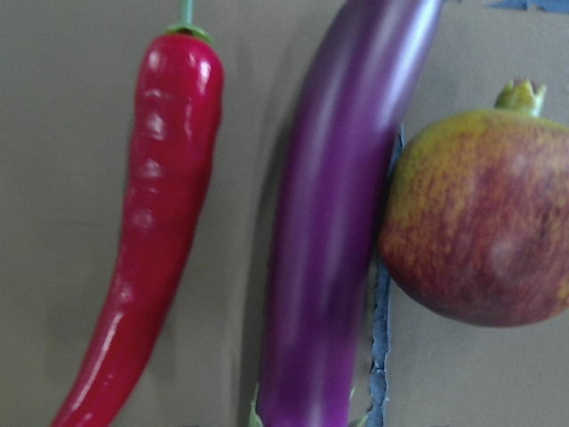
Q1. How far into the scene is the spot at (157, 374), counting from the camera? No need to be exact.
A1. The spot at (157, 374) sits about 7 inches away.

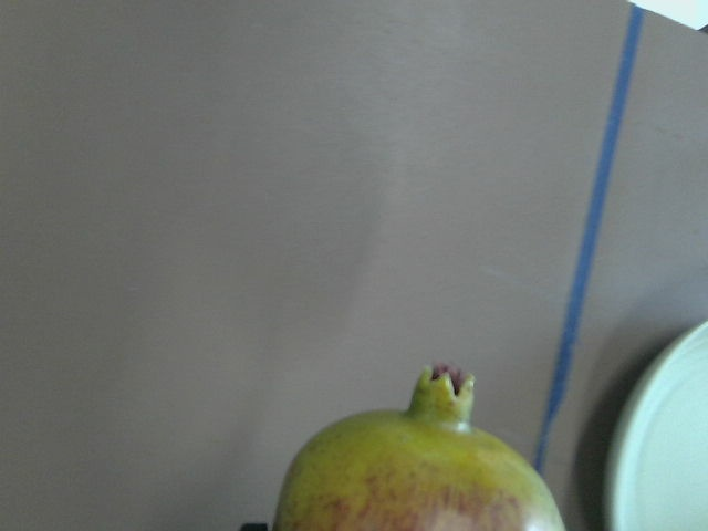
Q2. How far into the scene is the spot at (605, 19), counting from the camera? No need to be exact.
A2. The spot at (605, 19) sits about 13 inches away.

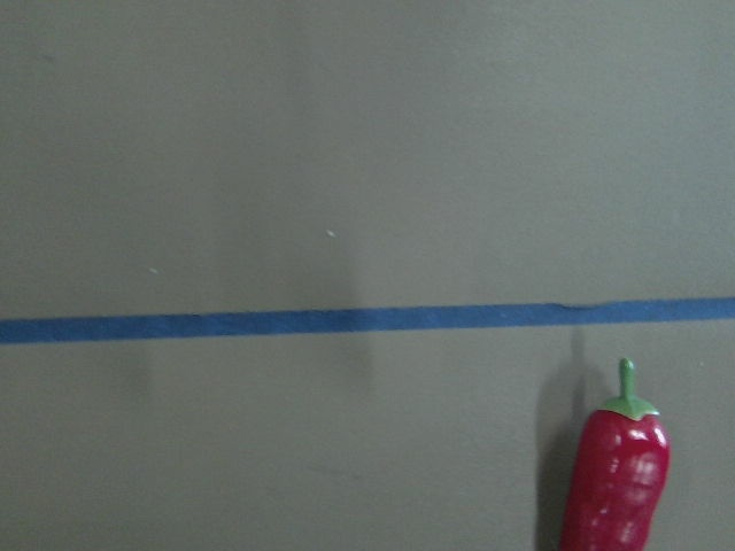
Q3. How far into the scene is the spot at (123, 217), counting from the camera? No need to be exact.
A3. The spot at (123, 217) sits about 8 inches away.

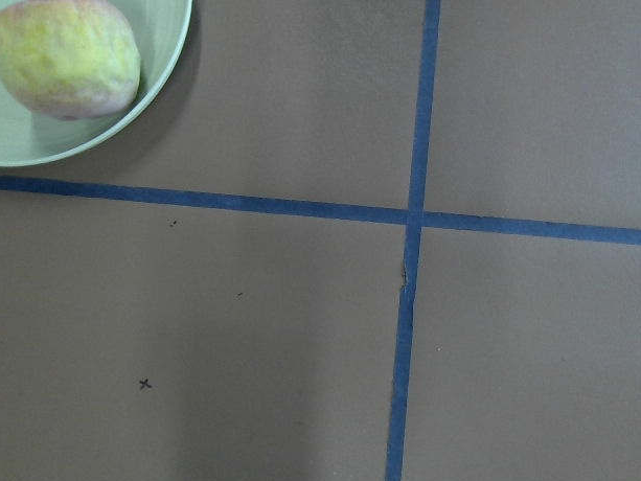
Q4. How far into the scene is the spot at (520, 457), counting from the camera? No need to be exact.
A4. The spot at (520, 457) sits about 12 inches away.

